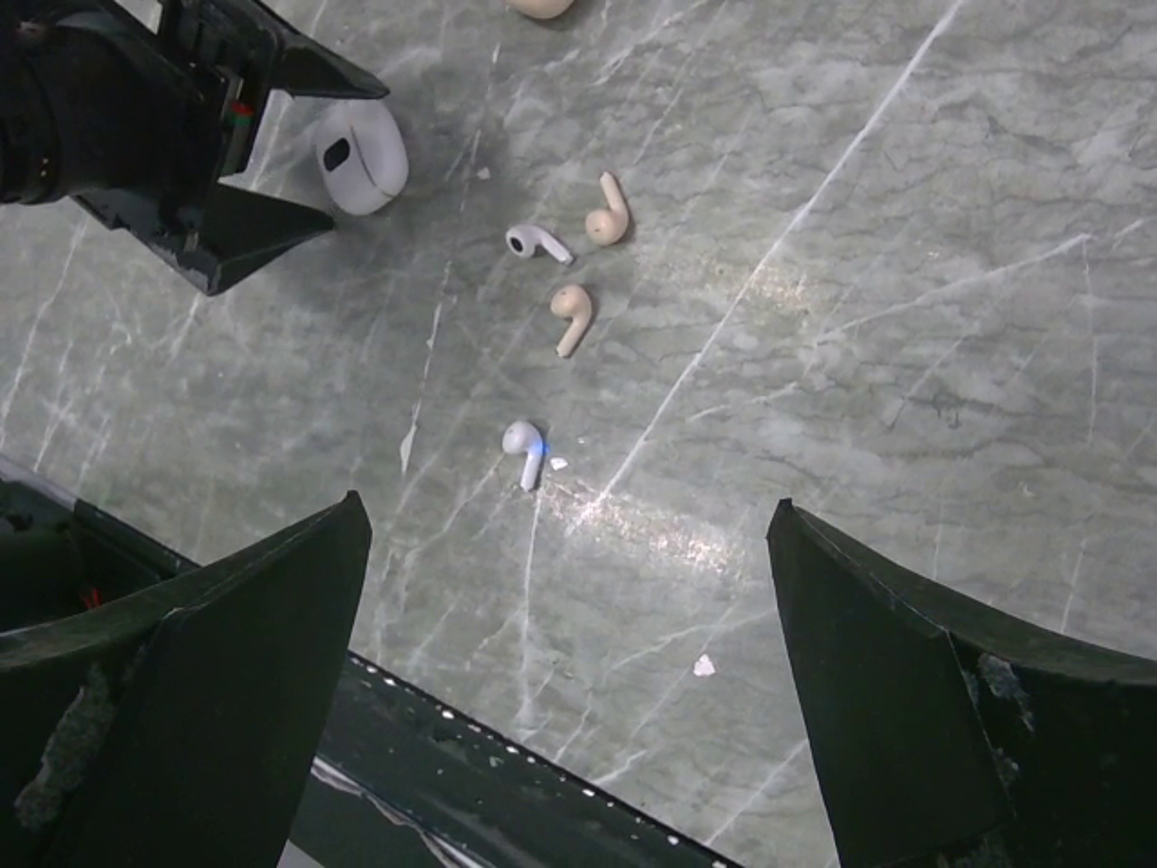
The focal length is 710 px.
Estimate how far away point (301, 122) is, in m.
0.390
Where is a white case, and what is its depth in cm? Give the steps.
Pixel: (362, 160)
Opposite edges: (319, 169), (403, 141)
Apparent size = sqrt((403 - 319)**2 + (169 - 141)**2) = 89 px
True size ~ 4.6 cm
Distance = focal length * true size / apparent size = 710 * 4.6 / 89 = 36.7 cm
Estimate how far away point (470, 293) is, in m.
0.342
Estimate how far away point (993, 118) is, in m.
0.245
